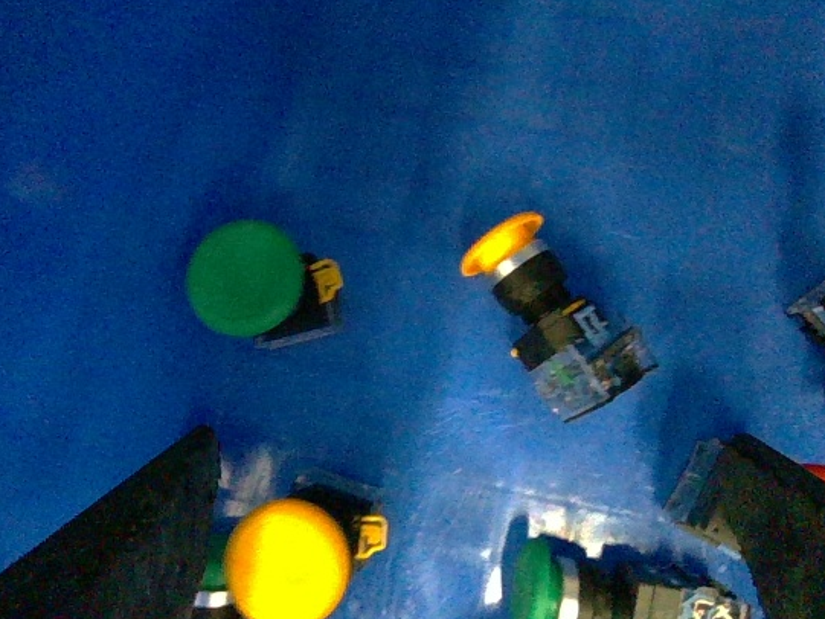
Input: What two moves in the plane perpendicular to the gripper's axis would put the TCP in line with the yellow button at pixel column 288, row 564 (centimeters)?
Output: Shift 4.3 cm left and 8.1 cm down.
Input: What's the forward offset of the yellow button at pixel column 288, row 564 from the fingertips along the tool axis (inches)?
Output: Approximately 1.5 in.
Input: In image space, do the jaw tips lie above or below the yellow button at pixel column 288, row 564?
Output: The jaw tips appear above the yellow button at pixel column 288, row 564 in the image.
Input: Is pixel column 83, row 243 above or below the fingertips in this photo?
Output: In the photo, pixel column 83, row 243 is above the fingertips.
